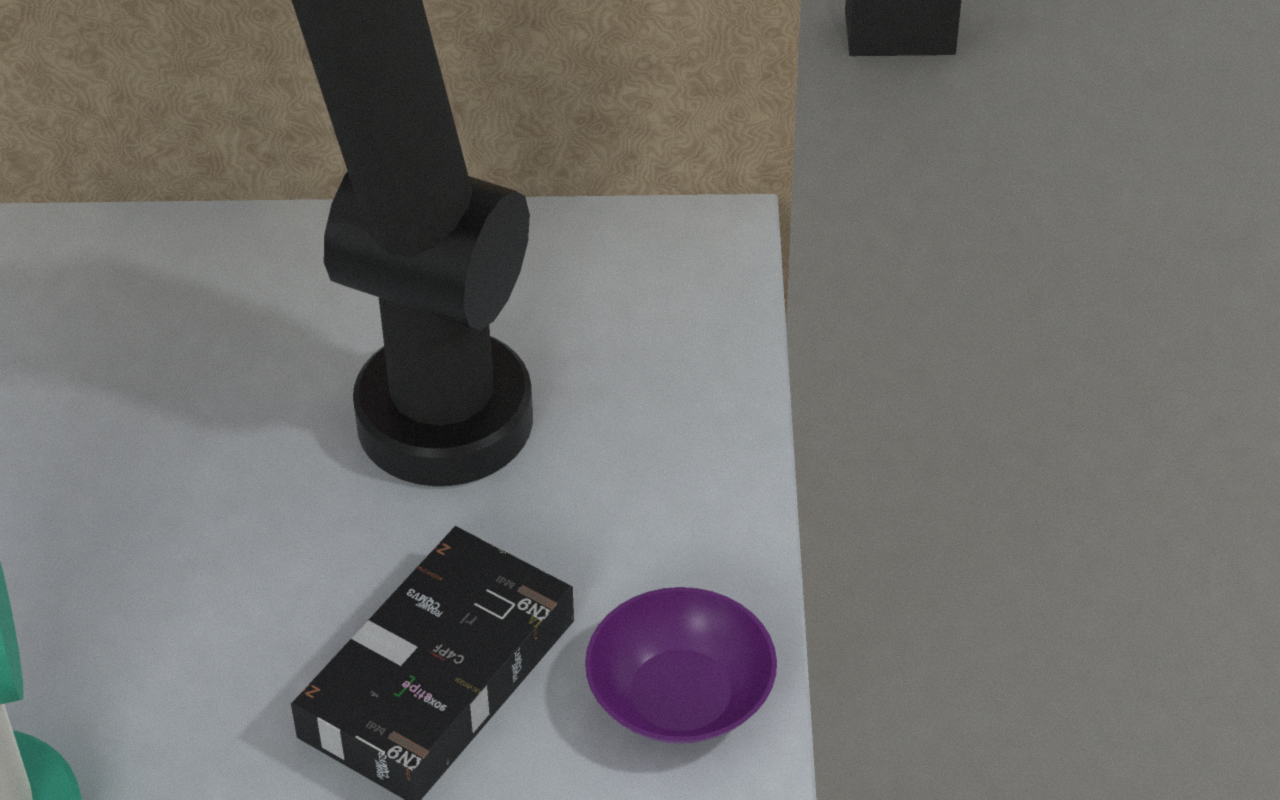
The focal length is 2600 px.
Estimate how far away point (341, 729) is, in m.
1.464
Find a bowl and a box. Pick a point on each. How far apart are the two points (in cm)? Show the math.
Bowl: pixel (681, 664), depth ≈ 153.1 cm
Box: pixel (433, 664), depth ≈ 149.4 cm
Difference across the image ≈ 14.3 cm
Depth difference = 153.1 - 149.4 = 3.7 cm
Straight-line distance = sqrt(difference across the image^2 + depth difference^2) = sqrt(14.3^2 + 3.7^2) = 14.8 cm
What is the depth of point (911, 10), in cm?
288.6
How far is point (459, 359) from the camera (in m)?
1.582
